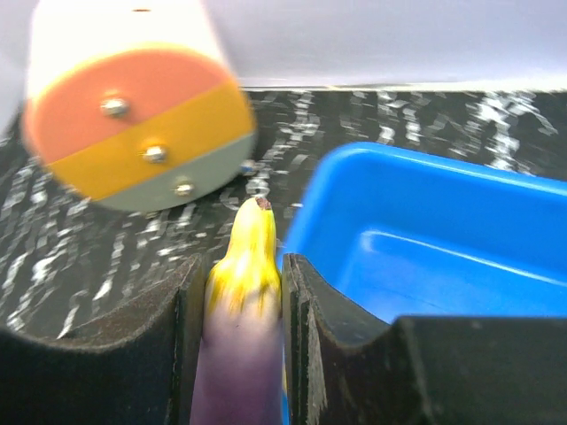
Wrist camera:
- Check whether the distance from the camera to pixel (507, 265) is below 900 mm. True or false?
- true
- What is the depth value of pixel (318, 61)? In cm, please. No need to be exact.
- 56 cm
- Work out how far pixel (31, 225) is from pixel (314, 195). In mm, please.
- 499 mm
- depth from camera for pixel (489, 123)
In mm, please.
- 490 mm
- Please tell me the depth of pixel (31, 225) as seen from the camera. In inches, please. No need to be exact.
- 24 in
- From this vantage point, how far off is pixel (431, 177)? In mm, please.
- 349 mm
